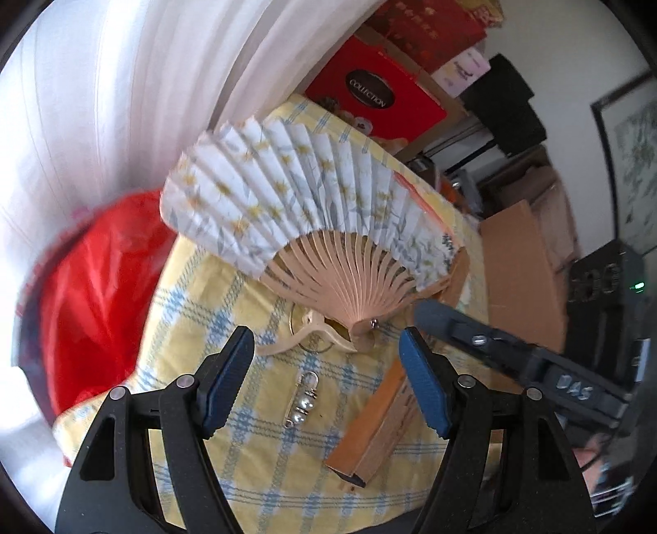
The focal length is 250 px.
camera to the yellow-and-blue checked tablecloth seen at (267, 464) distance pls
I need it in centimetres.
10.9 centimetres
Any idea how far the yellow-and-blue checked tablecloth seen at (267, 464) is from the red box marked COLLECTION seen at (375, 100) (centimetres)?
59.6 centimetres
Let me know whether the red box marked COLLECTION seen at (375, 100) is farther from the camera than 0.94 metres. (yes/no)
No
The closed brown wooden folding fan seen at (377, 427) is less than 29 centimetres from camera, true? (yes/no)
Yes
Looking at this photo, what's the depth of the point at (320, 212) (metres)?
0.174 metres
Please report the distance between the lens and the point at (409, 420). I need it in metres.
0.140 metres
